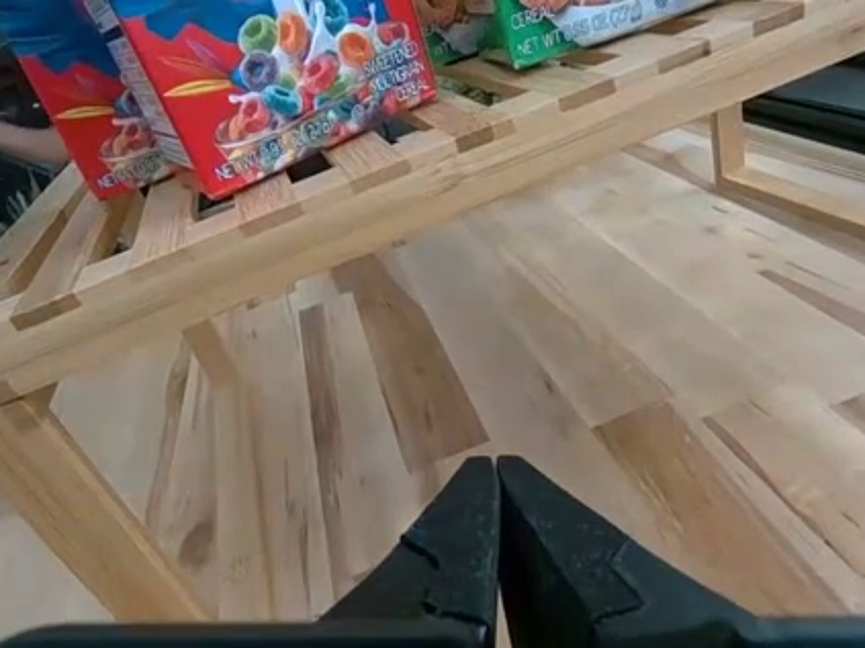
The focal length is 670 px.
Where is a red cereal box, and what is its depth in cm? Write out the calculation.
Position in the image: (277, 74)
Endpoints: (140, 99), (430, 99)
Apparent size = 430 - 140 = 290 px
Actual size ~ 7.6 cm
Depth = focal length * actual size / apparent size = 670 * 7.6 / 290 = 17.6 cm
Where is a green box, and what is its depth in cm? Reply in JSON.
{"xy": [540, 29], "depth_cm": 17.8}
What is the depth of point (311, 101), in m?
0.171
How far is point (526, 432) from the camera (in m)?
0.325
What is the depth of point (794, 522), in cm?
24.1
